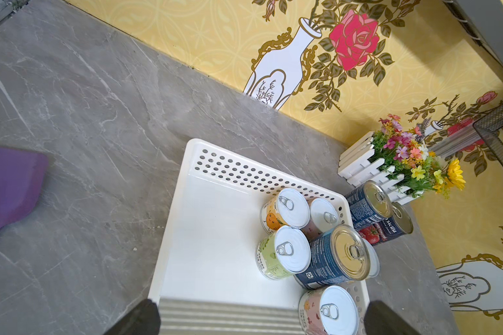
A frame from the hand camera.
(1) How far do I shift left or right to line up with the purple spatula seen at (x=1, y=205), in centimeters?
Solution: 29.8cm left.
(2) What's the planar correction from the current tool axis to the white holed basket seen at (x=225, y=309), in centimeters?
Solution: 4.9cm left; 21.1cm down.
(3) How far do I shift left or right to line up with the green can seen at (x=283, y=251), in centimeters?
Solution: 4.2cm right.
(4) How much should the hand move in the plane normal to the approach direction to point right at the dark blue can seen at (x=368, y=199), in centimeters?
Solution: 23.2cm right; 13.7cm down.
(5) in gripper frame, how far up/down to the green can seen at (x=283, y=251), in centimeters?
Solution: 15.5cm down.
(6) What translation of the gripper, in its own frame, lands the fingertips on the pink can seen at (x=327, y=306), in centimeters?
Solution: 10.8cm right; 22.0cm down; 16.4cm forward.
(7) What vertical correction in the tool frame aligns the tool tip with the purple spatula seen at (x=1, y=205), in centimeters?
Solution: 4.2cm down.
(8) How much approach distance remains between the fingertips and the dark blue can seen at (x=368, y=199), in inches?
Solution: About 13.3in.
